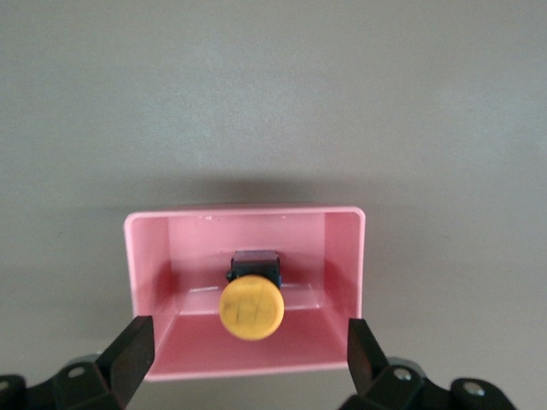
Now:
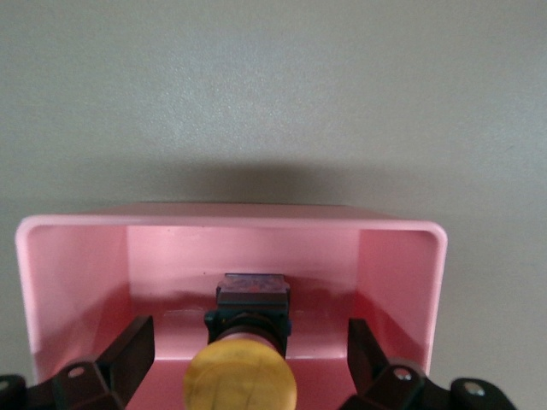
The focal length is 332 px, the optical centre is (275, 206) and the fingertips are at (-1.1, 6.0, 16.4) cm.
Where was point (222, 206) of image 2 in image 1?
[232, 204]
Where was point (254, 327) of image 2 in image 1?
[257, 274]
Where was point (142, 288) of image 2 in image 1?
[179, 264]
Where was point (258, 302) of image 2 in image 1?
[259, 264]
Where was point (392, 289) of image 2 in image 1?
[341, 254]
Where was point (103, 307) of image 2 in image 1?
[159, 274]
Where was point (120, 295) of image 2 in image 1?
[167, 269]
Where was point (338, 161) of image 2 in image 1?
[308, 171]
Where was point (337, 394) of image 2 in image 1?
[315, 326]
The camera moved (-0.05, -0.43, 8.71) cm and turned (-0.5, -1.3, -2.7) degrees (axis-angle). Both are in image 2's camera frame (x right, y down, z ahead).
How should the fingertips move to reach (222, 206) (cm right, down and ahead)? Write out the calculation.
Same point in image 1: (232, 204)
Lens distortion: small
Without the rotation = (232, 204) rotated by (0.5, 1.3, 2.7) degrees = (240, 199)
Disparity in x = 240 − 222 = 18 px
Pixels from centre = 240 − 275 = -35 px
Depth = (focal length × move right − pixels from centre × move ahead) ÷ disparity = (332 × (-0.05) − (-35) × 8.71) ÷ 18 = (-16.6 − (-304.85)) ÷ 18 = 288.25 ÷ 18 = 16.0 cm
Right of the camera = (x − centre x) × depth ÷ focal length = (222 − 275) × 16.0 ÷ 332 = -2.6 cm
Down from the camera = (y − centre y) × depth ÷ focal length = (206 − 206) × 16.0 ÷ 332 = 0.0 cm
Offset = (right, down, depth) − fingertips = (-2.6, 0.0, 16.0) − (-1.1, 6.0, 16.4) = (-1.5, -6.0, -0.4) cm
Between the fingers? no
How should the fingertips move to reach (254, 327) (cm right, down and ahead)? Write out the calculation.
Same point in image 1: (257, 274)
Lens distortion: small
Without the rotation = (257, 274) rotated by (0.5, 1.3, 2.7) degrees = (261, 270)
Disparity in y = 270 − 327 = -57 px
Pixels from centre = 270 − 206 = 64 px
Depth = (focal length × move down − pixels from centre × move ahead) ÷ disparity = (332 × (-0.43) − 64 × 8.71) ÷ (-57) = (-142.76 − 557.44) ÷ (-57) = -700.2 ÷ (-57) = 12.3 cm
Right of the camera = (x − centre x) × depth ÷ focal length = (254 − 275) × 12.3 ÷ 332 = -0.8 cm
Down from the camera = (y − centre y) × depth ÷ focal length = (327 − 206) × 12.3 ÷ 332 = 4.5 cm
Offset = (right, down, depth) − fingertips = (-0.8, 4.5, 12.3) − (-1.1, 6.0, 16.4) = (0.3, -1.5, -4.1) cm
Between the fingers? no
